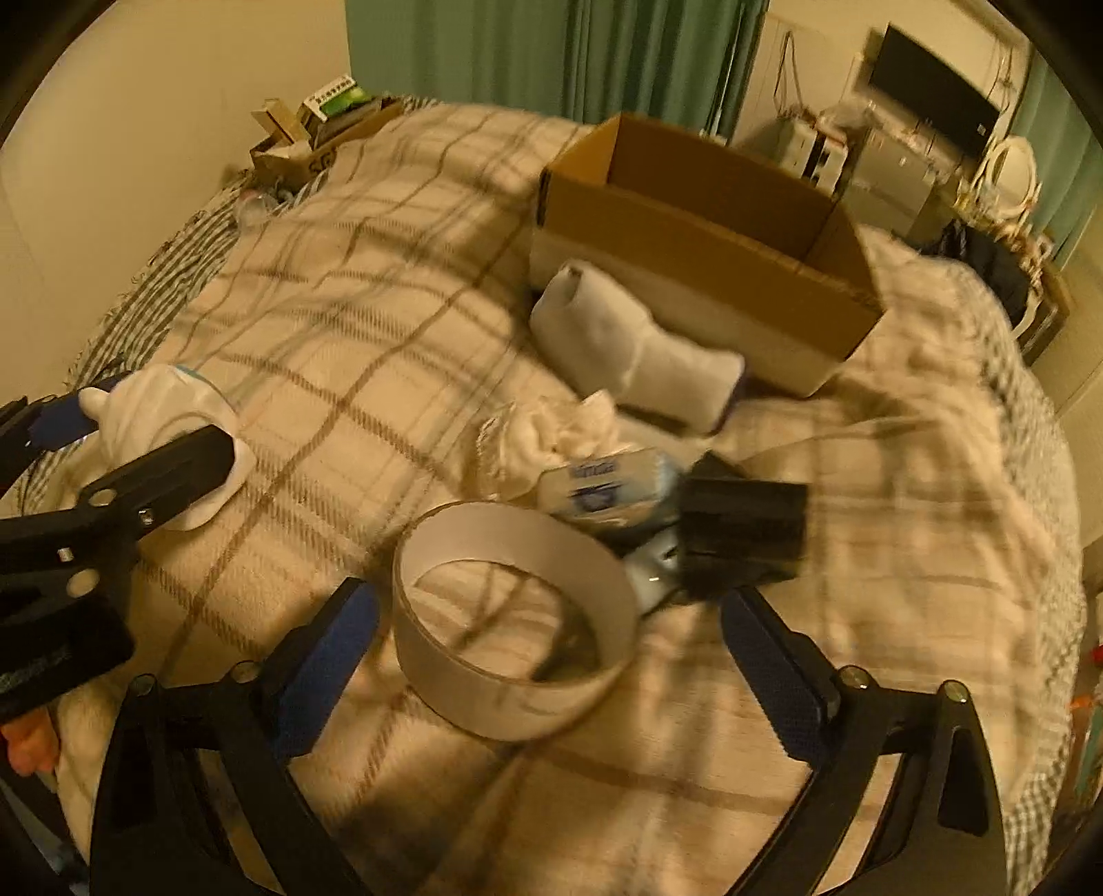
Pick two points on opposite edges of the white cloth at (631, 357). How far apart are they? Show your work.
Actual size ≈ 12.6 cm
Endpoints: (538, 300), (724, 413)
Size in the image = √((724 − 538)² + (413 − 300)²) = 218 px
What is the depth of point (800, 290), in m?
0.194
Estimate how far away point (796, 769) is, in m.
0.092
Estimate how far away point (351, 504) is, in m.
0.145
